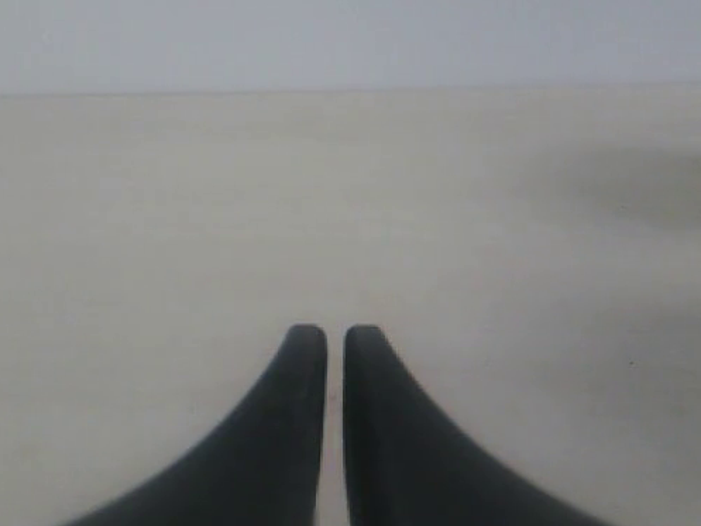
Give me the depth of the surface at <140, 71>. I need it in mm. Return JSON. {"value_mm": 665}
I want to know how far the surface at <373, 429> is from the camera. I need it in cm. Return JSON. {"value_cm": 8.4}
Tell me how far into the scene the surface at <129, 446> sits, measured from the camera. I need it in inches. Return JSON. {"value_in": 13.5}
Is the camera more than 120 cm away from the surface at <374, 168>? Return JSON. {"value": false}
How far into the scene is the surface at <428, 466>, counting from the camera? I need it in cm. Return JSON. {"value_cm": 7.5}
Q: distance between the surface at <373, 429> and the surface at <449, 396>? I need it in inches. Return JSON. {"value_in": 11.2}
